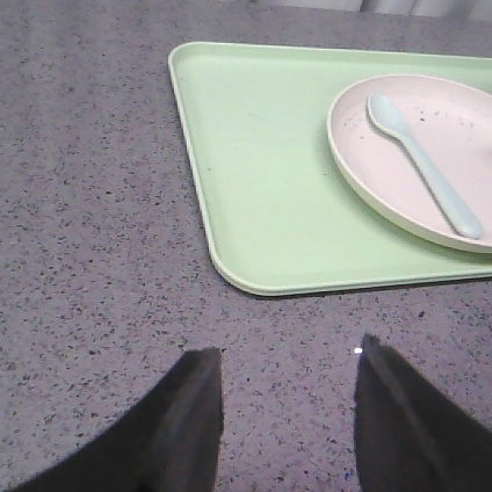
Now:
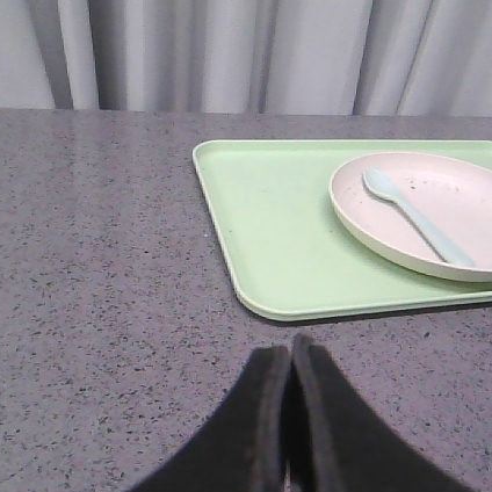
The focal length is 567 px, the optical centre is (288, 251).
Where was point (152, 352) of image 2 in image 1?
[110, 329]
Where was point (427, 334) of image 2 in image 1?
[422, 314]
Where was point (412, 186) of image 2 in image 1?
[422, 117]
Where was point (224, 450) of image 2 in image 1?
on the gripper
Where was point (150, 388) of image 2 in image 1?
[106, 377]
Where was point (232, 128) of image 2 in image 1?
[218, 22]
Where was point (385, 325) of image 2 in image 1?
[377, 301]
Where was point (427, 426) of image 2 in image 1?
hidden
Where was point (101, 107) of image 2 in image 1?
out of view
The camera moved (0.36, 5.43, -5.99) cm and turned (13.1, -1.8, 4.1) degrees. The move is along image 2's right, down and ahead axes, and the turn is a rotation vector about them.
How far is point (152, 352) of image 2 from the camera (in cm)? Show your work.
In image 1: (110, 329)
Lens distortion: small
Without the rotation = (110, 329) rotated by (-13.1, 1.8, -4.1) degrees = (130, 479)
Disparity in y = 479 − 352 = 127 px
Pixels from centre = 479 − 251 = 228 px
Depth = (focal length × move down − pixels from centre × move ahead) ÷ disparity = (567 × 5.43 − 228 × (-5.99)) ÷ 127 = (3078.81 − (-1365.72)) ÷ 127 = 4444.53 ÷ 127 = 35.0 cm
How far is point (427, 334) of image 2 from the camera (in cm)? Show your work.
In image 1: (422, 314)
Lens distortion: small
Without the rotation = (422, 314) rotated by (-13.1, 1.8, -4.1) degrees = (458, 441)
Disparity in y = 441 − 334 = 107 px
Pixels from centre = 441 − 251 = 190 px
Depth = (focal length × move down − pixels from centre × move ahead) ÷ disparity = (567 × 5.43 − 190 × (-5.99)) ÷ 107 = (3078.81 − (-1138.1)) ÷ 107 = 4216.91 ÷ 107 = 39.4 cm
